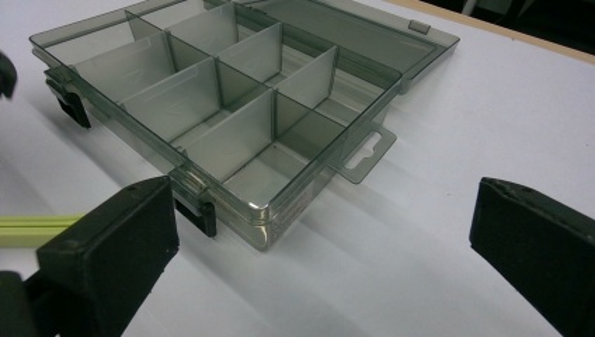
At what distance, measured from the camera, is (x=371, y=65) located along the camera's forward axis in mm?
191

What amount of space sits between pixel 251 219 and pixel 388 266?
74mm

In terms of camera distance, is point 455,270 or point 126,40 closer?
point 455,270

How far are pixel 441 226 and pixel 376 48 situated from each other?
18.6 centimetres

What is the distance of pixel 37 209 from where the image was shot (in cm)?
15.7

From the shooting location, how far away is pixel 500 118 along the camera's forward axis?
0.23 metres

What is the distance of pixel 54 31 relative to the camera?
19.5cm

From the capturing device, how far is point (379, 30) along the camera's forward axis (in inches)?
12.12

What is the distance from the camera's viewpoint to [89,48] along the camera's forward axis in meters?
0.21

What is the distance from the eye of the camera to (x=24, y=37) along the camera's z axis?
0.26m

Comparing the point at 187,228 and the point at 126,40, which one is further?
the point at 126,40

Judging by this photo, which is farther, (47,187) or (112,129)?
(112,129)

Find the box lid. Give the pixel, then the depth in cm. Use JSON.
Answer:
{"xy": [365, 42], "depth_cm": 28.9}

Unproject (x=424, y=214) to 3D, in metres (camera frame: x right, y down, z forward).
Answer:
(0.071, 0.025, 0.169)

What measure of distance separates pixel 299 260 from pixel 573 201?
0.17 meters

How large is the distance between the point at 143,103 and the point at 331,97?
0.13 meters

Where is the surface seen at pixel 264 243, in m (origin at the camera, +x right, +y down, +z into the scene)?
(-0.015, 0.034, 0.141)

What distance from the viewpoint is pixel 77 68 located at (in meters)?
0.17
